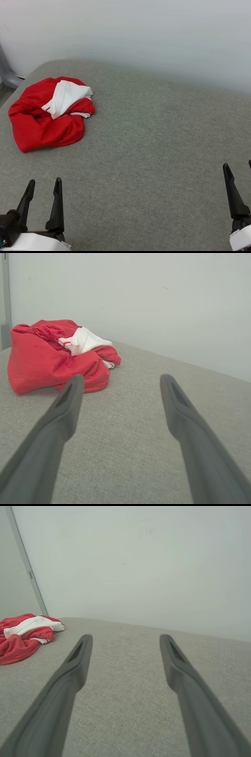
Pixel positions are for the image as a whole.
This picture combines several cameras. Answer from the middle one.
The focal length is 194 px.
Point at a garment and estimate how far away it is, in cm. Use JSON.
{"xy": [46, 361], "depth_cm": 27.1}
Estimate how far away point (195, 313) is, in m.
0.63
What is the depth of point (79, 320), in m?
0.74
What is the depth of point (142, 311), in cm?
67.1
